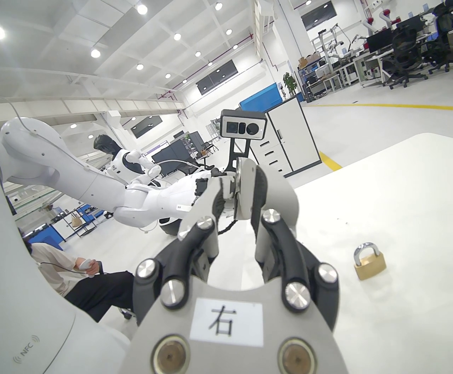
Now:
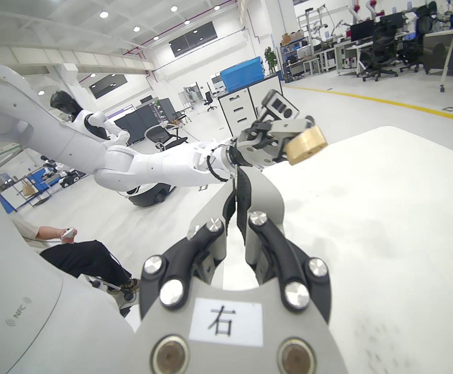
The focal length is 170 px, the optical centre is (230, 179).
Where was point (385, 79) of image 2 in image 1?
[415, 84]
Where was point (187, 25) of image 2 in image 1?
[210, 66]
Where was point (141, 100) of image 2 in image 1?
[174, 136]
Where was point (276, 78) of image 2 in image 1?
[294, 99]
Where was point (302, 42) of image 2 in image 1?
[319, 62]
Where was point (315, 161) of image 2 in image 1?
[342, 181]
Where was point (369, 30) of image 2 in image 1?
[388, 39]
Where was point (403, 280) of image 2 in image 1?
out of view
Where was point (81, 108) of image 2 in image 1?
[120, 148]
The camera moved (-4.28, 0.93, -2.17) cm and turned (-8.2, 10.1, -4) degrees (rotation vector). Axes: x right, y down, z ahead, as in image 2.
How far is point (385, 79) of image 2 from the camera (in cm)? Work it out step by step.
Same point in image 1: (415, 84)
Lens distortion: too large to triangulate
Estimated depth ≈ 299.4 cm
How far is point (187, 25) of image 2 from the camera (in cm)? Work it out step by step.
Same point in image 1: (210, 66)
Lens distortion: too large to triangulate
Estimated depth ≈ 552.5 cm
